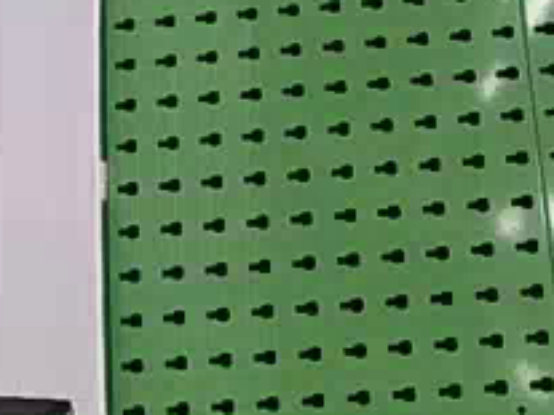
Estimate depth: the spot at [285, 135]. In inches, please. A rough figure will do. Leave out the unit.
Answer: 26
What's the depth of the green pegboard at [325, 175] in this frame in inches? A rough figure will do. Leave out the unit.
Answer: 26
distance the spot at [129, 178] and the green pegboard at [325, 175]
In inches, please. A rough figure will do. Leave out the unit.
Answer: 9
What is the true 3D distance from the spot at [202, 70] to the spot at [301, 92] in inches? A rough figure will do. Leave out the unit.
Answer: 5
